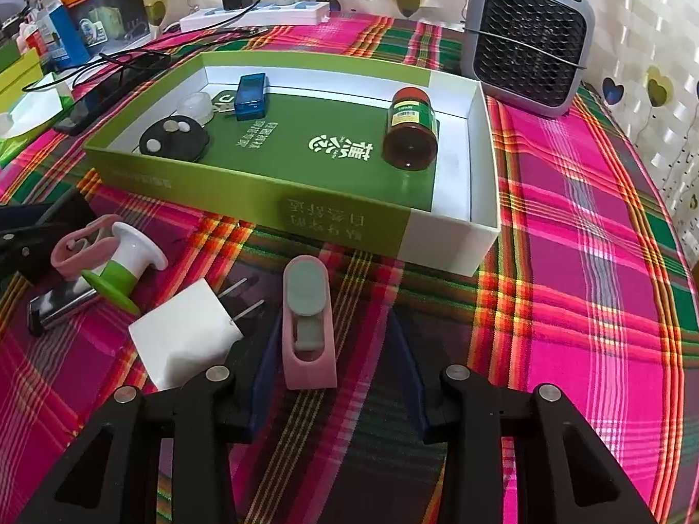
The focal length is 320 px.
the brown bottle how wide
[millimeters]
28 mm.
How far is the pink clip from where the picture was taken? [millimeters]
107 mm.
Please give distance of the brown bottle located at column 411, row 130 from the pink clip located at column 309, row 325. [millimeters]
112 mm.
